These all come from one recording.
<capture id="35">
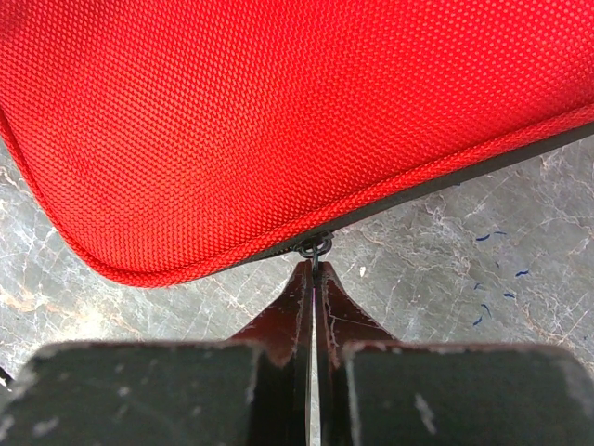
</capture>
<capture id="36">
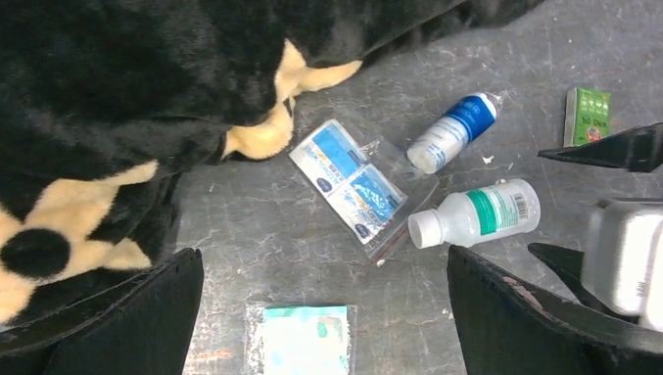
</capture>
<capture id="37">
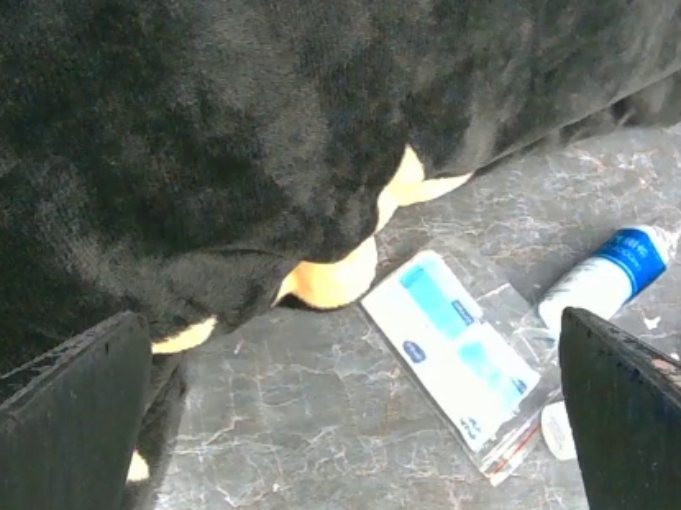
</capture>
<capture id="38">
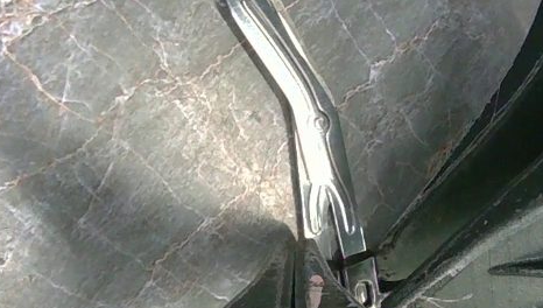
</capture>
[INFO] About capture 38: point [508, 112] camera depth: 13.4 centimetres
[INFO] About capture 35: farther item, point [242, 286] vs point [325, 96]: point [242, 286]
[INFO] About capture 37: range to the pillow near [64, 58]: 20.1 centimetres
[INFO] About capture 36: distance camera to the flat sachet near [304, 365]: 32.9 centimetres
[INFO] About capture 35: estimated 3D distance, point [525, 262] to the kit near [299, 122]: 15.7 centimetres
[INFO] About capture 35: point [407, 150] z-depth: 10.7 centimetres
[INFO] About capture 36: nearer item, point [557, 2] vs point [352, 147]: point [352, 147]
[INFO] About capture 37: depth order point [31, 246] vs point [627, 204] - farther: point [627, 204]
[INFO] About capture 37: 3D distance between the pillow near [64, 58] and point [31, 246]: 5.4 centimetres
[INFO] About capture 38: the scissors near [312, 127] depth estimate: 14.9 centimetres
